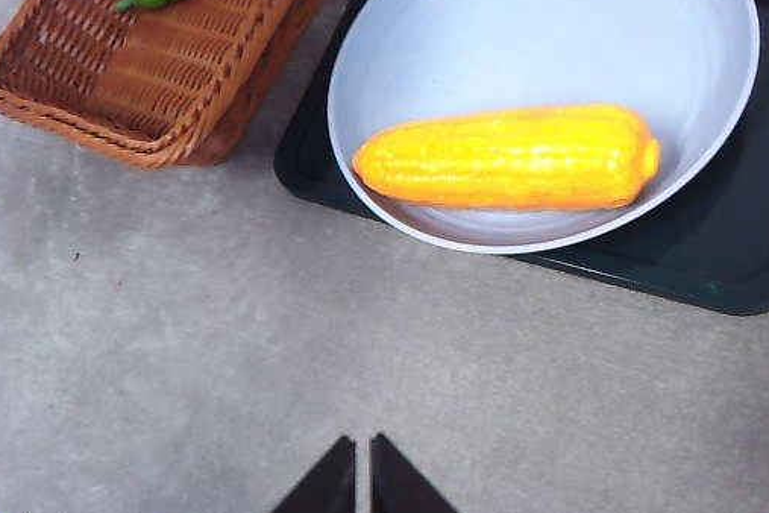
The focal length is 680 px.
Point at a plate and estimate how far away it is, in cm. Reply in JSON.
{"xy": [507, 18], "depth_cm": 37.2}
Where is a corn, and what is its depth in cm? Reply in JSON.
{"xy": [545, 157], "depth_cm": 28.8}
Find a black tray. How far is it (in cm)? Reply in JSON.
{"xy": [730, 246], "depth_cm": 29.1}
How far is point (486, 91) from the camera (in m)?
0.362
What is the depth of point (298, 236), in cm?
37.9
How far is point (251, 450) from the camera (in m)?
0.340
